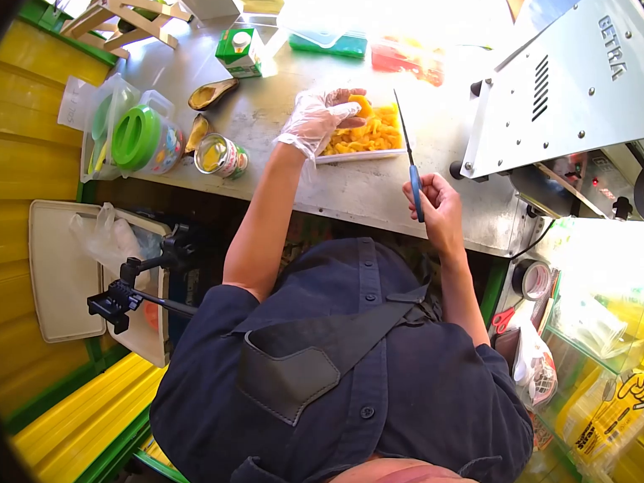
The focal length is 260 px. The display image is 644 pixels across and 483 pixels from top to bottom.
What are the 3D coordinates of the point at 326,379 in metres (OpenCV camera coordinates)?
(0.001, 0.114, 0.193)

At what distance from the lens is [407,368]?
0.199 meters

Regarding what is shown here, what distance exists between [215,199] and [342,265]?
1.037 m

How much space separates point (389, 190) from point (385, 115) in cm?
15.3

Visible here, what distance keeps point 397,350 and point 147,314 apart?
866 millimetres

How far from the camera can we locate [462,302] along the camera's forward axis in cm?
35.1

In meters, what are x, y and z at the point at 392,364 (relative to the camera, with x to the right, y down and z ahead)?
(0.059, 0.110, 0.205)

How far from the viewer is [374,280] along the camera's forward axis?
34.6cm

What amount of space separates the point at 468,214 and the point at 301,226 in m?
0.995

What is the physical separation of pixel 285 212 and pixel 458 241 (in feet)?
0.861

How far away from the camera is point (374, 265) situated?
38.2 cm

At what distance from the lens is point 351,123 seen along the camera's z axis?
375 mm

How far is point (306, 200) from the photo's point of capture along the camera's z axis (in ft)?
1.665

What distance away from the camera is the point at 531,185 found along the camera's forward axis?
316 mm

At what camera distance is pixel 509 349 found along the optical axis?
0.467 metres

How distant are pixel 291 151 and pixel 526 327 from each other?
0.651 metres

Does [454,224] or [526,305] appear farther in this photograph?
[526,305]

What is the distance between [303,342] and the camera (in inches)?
9.00

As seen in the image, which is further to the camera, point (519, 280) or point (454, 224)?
point (519, 280)

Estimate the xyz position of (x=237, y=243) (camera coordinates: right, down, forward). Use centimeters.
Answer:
(-12.6, 0.3, 37.5)
